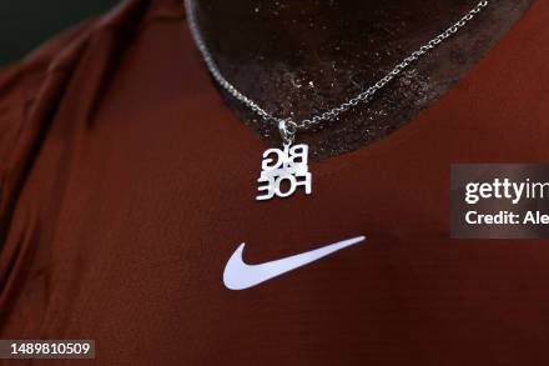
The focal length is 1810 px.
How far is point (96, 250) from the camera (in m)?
0.64
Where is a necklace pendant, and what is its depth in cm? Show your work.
Pixel: (285, 168)
Edge pixels: (276, 196), (292, 124)
Apparent size = sqrt((292 - 276)^2 + (196 - 124)^2) = 74 px
Actual size: about 2.5 cm
Distance from the camera = focal length * actual size / apparent size = 1810 * 2.5 / 74 = 61.1 cm
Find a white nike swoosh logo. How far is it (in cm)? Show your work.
Pixel: (273, 267)
Edge pixels: (223, 277), (364, 239)
Apparent size = sqrt((364 - 223)^2 + (277 - 239)^2) = 146 px
Actual size: about 4.9 cm
Distance from the camera = focal length * actual size / apparent size = 1810 * 4.9 / 146 = 60.7 cm
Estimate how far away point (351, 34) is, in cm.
62.9
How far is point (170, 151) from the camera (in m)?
0.65
